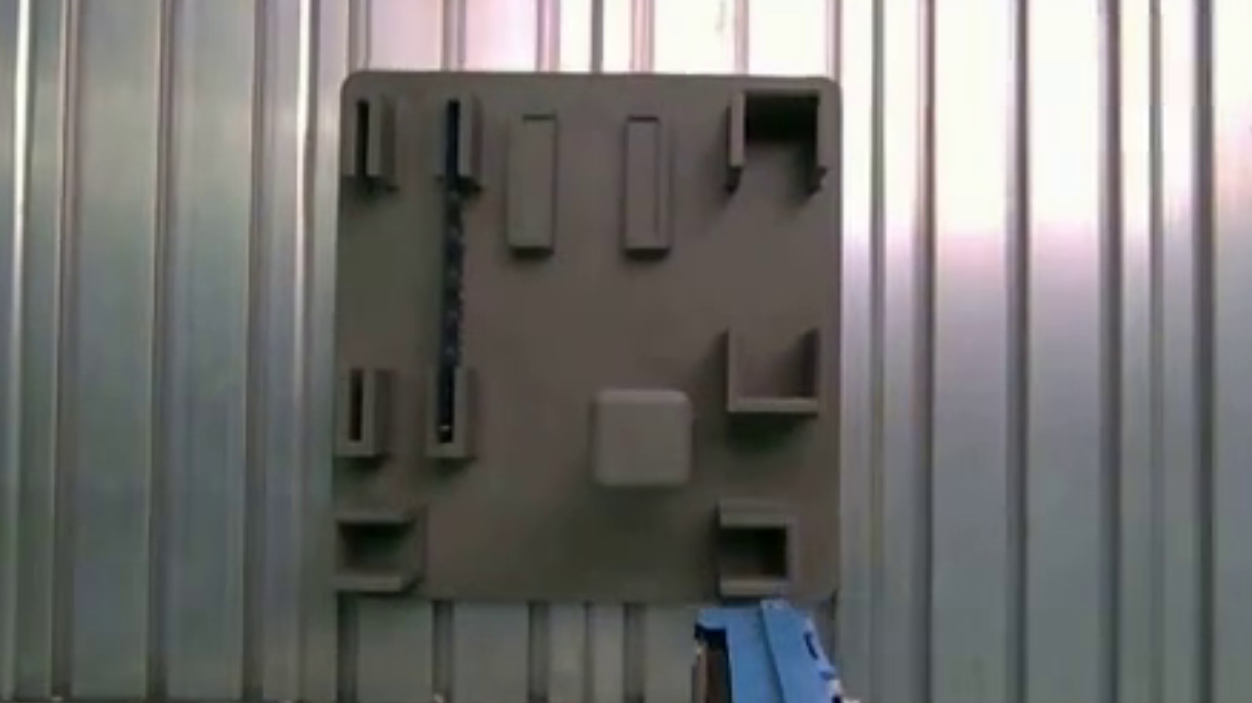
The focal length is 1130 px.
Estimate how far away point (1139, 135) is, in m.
0.478
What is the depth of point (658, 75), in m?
0.466
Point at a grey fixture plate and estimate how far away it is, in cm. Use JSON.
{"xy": [590, 324], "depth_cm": 46.2}
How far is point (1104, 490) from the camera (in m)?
0.473
